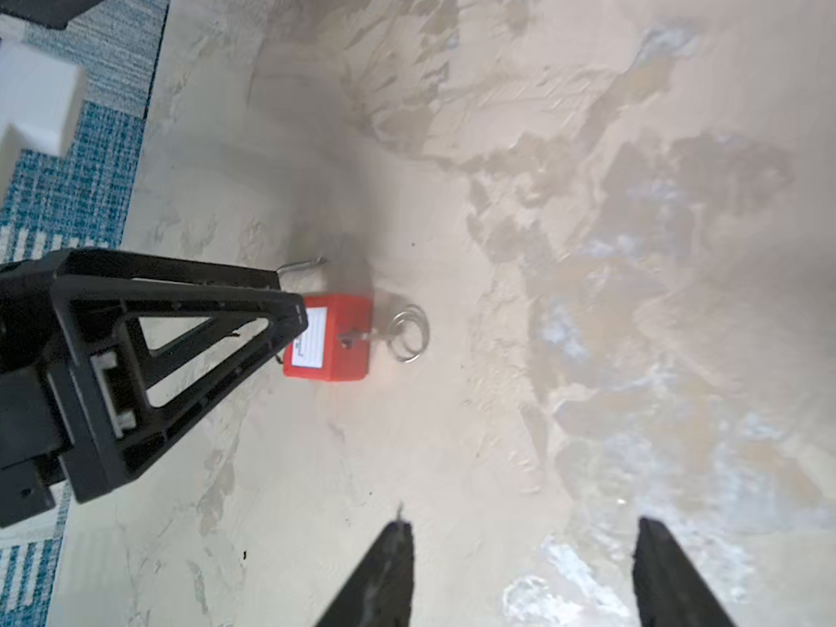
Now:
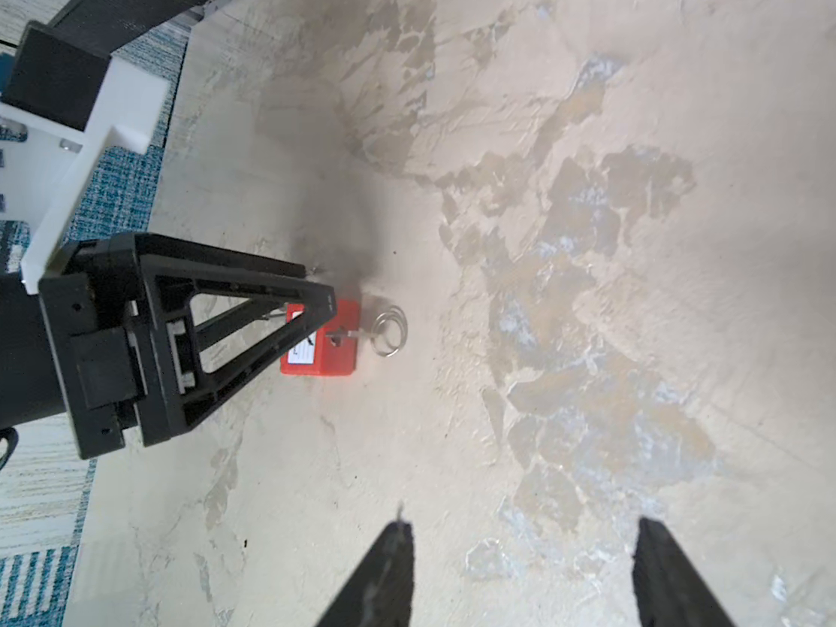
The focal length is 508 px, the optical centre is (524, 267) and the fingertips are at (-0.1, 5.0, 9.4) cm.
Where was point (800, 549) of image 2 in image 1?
out of view
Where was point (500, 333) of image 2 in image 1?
[543, 343]
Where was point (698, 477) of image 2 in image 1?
[799, 528]
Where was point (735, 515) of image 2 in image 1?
out of view
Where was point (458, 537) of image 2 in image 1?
[494, 572]
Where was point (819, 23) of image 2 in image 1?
out of view
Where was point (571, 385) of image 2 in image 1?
[633, 408]
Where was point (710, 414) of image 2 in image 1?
[815, 455]
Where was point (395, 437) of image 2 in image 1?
[416, 453]
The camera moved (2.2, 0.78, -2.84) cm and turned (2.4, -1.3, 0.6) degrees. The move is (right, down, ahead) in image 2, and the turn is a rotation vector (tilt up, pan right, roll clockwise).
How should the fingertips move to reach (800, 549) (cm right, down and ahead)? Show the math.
Match in image 1: out of view, so can't triangulate
Depth by eye ≈ 13.7 cm
Right of the camera ≈ 7.5 cm
Down from the camera ≈ 7.1 cm
From the fingertips = (right, down, depth) - fingertips = (7.5, 7.1, 13.7) - (-0.1, 5.0, 9.4) = (7.6, 2.1, 4.3) cm
Between the fingers? no
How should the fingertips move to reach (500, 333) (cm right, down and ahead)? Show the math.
Match in image 1: (543, 343)
Lens distortion: small
Corrected for the turn = (543, 343) rotated by (-2.4, 1.3, -0.6) degrees = (556, 365)
Disparity in x = 556 - 500 = 56 px
Pixels from centre = 556 - 524 = 32 px
Depth = (focal length · move right - pixels from centre · move ahead) / disparity = (508 · 2.2 - 32 · (-2.84)) / 56 = (1117.6 - (-90.88)) / 56 = 1208.48 / 56 = 21.6 cm
Right of the camera ≈ -1.0 cm
Down from the camera ≈ 2.6 cm
From the fingertips = (right, down, depth) - fingertips = (-1.0, 2.6, 21.6) - (-0.1, 5.0, 9.4) = (-0.9, -2.4, 12.2) cm
Between the fingers? no
